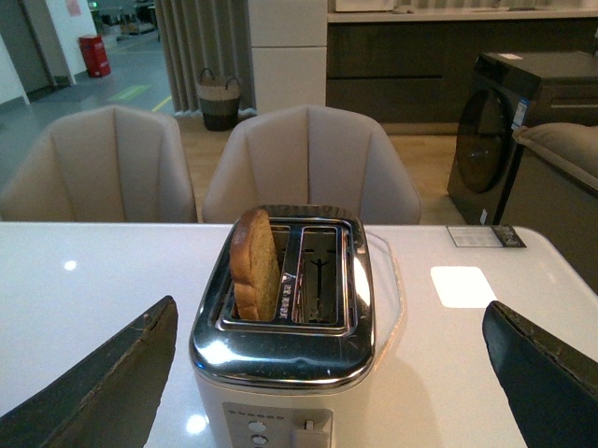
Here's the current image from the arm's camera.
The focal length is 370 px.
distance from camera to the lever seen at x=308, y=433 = 27.4 centimetres
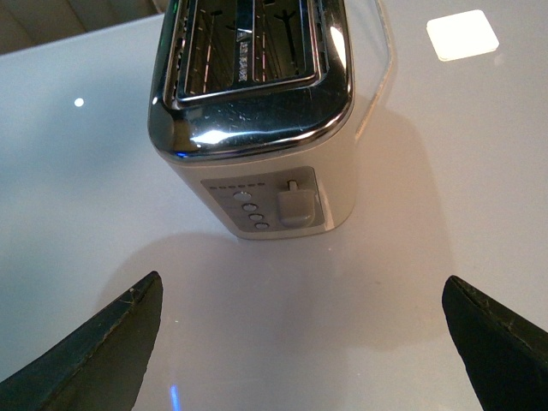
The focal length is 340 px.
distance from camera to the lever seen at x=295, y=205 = 25.4 centimetres
